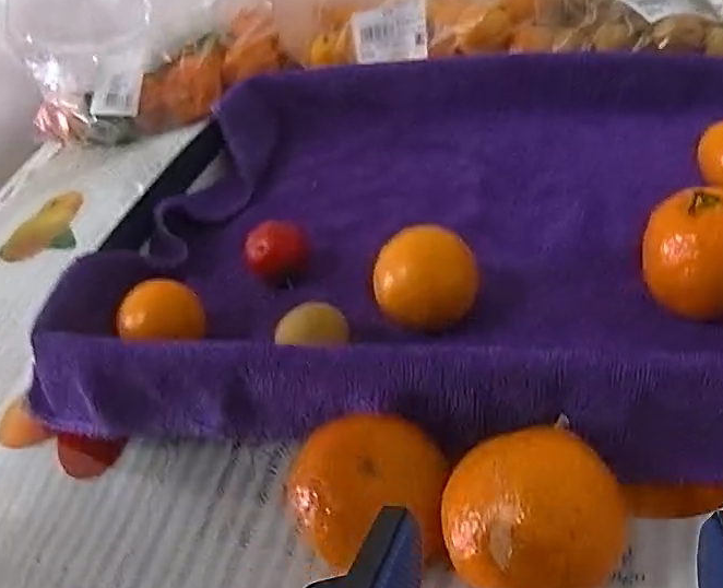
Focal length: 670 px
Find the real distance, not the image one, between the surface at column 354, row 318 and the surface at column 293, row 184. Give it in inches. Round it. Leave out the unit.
4

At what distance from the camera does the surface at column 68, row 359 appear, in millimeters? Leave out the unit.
218

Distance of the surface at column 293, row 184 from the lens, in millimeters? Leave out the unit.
327

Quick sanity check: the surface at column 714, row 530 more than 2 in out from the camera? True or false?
true

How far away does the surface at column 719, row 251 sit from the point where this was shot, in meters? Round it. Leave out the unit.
0.18

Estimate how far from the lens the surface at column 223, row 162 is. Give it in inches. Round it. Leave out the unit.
13

